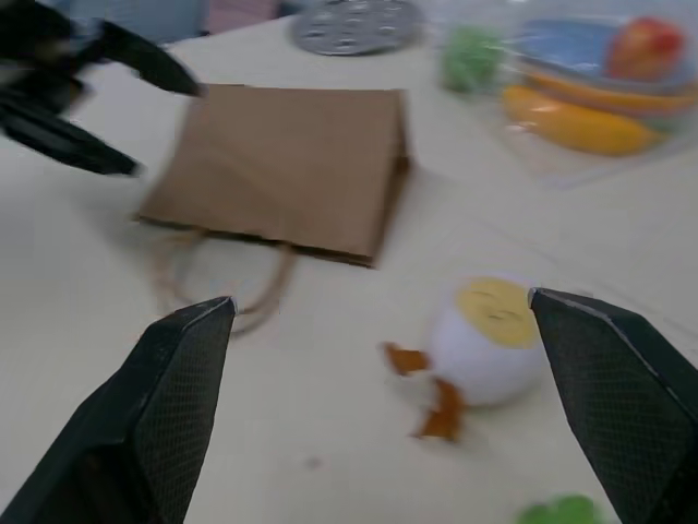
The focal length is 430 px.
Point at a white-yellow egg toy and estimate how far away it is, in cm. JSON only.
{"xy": [483, 355], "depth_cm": 21.2}
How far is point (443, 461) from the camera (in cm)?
21.1
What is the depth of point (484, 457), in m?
0.21
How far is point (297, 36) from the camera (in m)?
0.67
